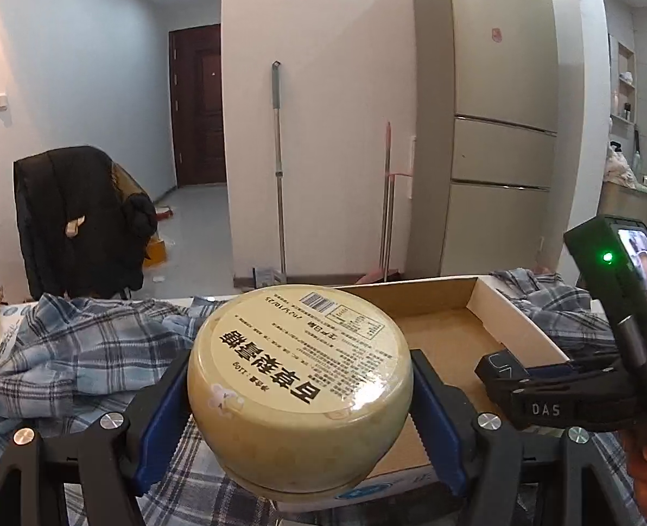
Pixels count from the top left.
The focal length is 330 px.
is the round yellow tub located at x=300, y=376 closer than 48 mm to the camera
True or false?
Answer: false
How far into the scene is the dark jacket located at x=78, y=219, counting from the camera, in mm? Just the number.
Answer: 1064
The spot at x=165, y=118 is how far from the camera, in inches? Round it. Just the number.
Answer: 140
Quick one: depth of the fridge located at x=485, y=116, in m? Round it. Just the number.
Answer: 1.07
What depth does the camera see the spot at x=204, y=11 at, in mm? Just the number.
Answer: 3116
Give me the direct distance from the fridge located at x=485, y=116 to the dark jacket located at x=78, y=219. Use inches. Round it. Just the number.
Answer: 64
